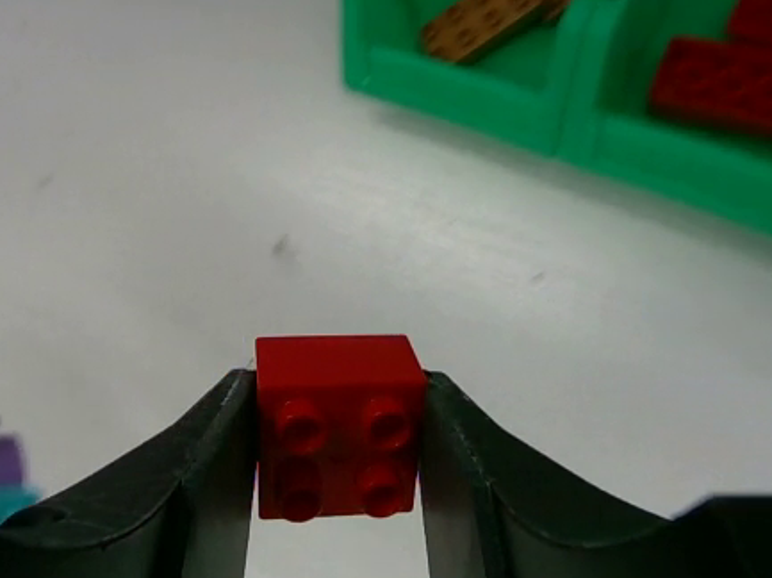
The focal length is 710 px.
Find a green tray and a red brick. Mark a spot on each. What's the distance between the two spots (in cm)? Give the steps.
Green tray: at (478, 88), depth ≈ 32.8 cm
Red brick: at (339, 380), depth ≈ 12.8 cm
Offset across the image ≈ 12.8 cm
Depth offset = 32.8 - 12.8 = 20.0 cm
Distance = sqrt(offset across the image^2 + depth offset^2) = sqrt(12.8^2 + 20.0^2) = 23.7 cm
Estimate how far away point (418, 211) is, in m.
0.374
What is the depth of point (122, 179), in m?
0.454
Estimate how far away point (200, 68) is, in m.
0.451
